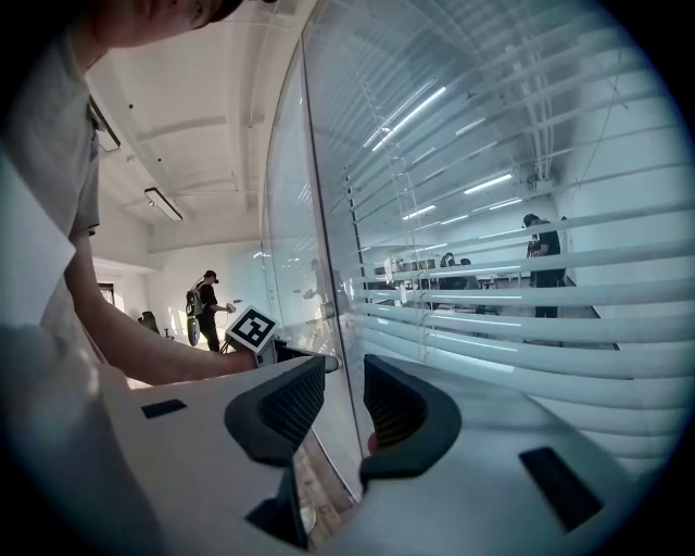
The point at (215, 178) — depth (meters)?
It's about 2.494 meters away.
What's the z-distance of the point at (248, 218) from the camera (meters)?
3.997 meters from the camera.
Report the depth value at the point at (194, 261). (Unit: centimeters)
Looks like 329.0 centimeters.
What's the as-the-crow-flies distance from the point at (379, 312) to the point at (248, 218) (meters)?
It comes to 4.935 meters.
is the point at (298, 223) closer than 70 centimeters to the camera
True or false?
true
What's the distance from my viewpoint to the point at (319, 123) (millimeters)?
It's 281 millimeters away.
